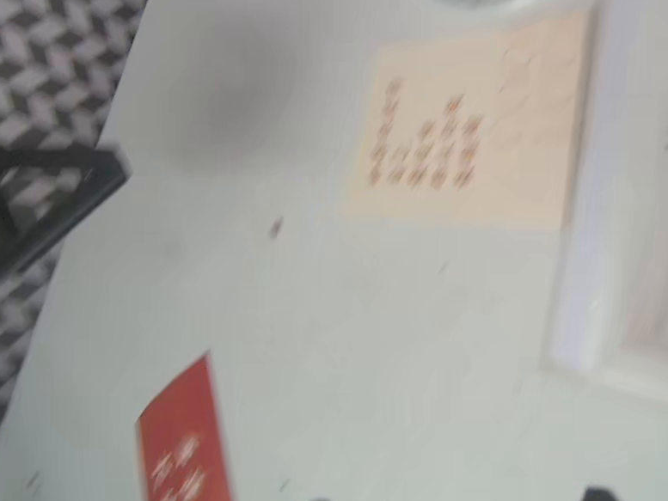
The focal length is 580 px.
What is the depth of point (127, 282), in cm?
46.9
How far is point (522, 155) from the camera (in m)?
0.277
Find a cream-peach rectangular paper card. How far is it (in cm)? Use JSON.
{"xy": [474, 102], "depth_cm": 30.3}
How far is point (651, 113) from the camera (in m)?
0.244
